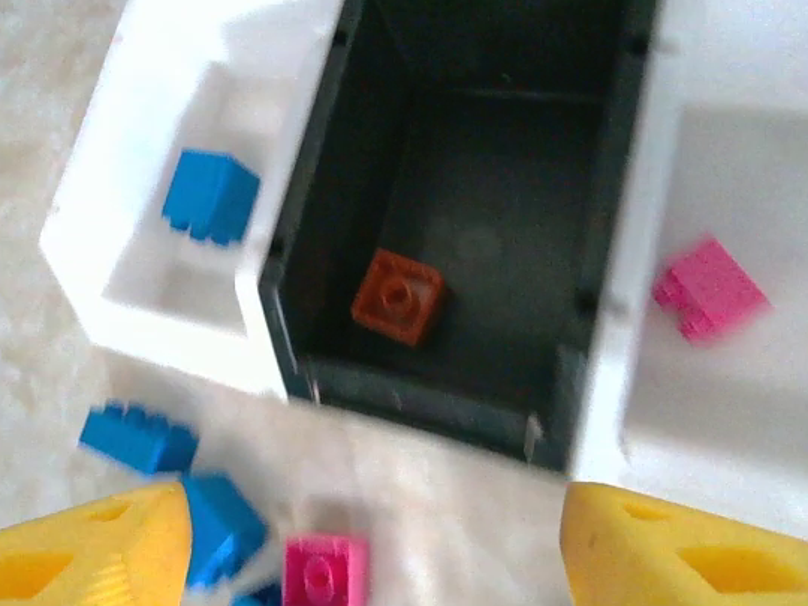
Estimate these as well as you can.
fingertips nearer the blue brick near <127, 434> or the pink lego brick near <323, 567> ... pink lego brick
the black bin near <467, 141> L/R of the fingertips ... right
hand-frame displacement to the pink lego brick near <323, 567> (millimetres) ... left: 21, down: 140, forward: 102
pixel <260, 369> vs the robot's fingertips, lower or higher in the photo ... higher
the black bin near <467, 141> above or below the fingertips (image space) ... above
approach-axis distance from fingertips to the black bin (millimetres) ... 221
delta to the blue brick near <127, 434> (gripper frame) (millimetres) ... left: 119, down: 114, forward: 157
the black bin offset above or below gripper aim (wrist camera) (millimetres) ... up: 13
